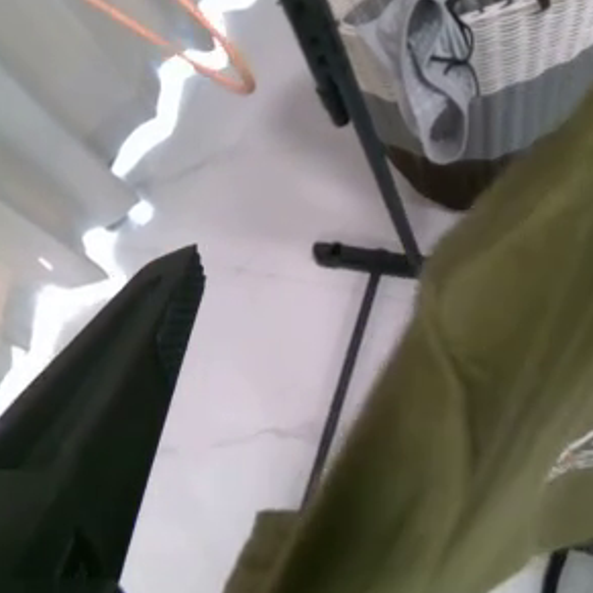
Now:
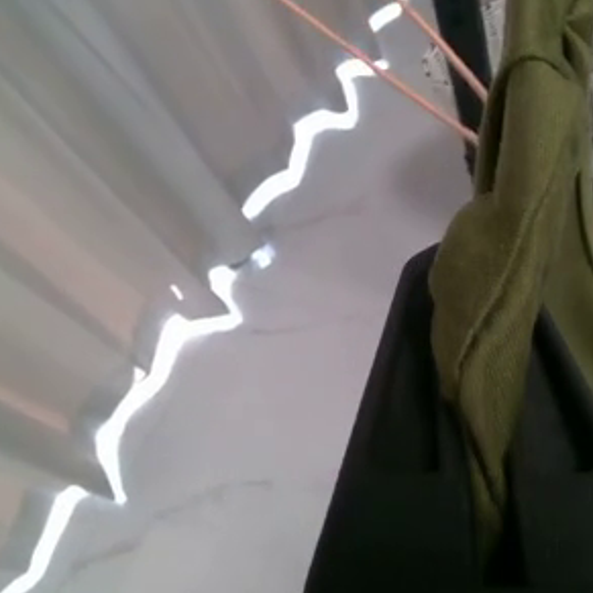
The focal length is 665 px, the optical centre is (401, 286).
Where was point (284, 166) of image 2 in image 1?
[152, 114]
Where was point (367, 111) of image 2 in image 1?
[238, 46]
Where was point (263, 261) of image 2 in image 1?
[142, 219]
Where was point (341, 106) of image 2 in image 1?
[208, 45]
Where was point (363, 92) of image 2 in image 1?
[232, 27]
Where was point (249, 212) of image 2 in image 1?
[120, 170]
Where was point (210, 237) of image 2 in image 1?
[78, 200]
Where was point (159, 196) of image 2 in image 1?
[9, 160]
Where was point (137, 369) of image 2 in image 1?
[14, 348]
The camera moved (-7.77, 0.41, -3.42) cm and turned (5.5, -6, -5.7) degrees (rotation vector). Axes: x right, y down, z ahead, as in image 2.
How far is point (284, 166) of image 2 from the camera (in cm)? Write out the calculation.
Same point in image 1: (152, 114)
Lens distortion: small
Without the rotation = (152, 114) rotated by (-5.5, 6, 5.7) degrees = (247, 166)
Shift in x = 247 − 284 = -37 px
Pixels from centre = 247 − 401 = -154 px
Depth = (focal length × move right − pixels from centre × move ahead) / shift = (665 × (-7.77) − (-154) × (-3.42)) / (-37) = (-5167.05 − 526.68) / (-37) = -5693.73 / (-37) = 153.9 cm
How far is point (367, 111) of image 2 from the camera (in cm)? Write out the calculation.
Same point in image 1: (238, 46)
Lens distortion: small
Without the rotation = (238, 46) rotated by (-5.5, 6, 5.7) degrees = (334, 109)
Shift in x = 334 − 367 = -33 px
Pixels from centre = 334 − 401 = -67 px
Depth = (focal length × move right − pixels from centre × move ahead) / shift = (665 × (-7.77) − (-67) × (-3.42)) / (-33) = (-5167.05 − 229.14) / (-33) = -5396.19 / (-33) = 163.5 cm
